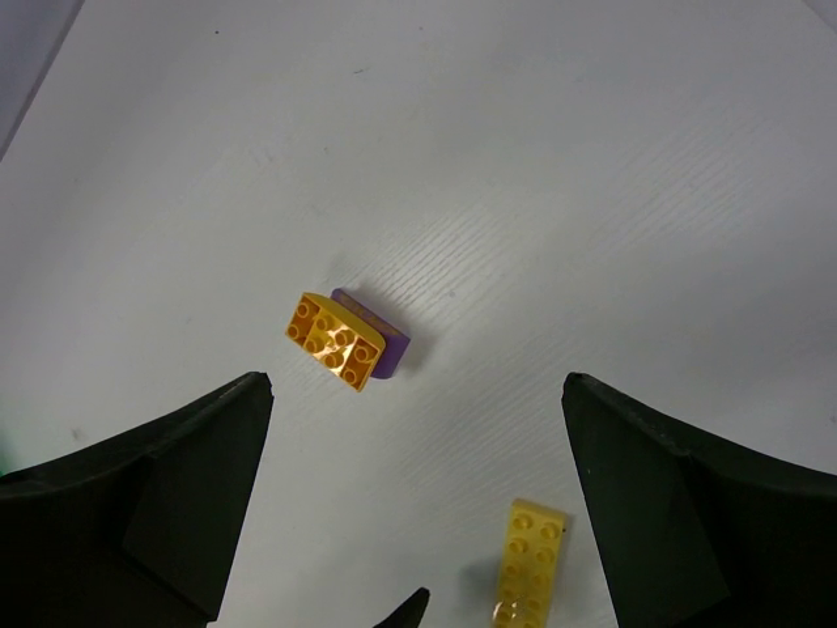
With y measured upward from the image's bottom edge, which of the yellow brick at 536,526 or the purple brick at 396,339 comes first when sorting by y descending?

the purple brick

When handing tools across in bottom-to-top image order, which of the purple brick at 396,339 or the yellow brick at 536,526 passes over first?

the yellow brick

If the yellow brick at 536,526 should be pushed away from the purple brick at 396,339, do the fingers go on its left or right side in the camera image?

left

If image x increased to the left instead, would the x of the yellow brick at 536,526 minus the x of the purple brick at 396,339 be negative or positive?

negative

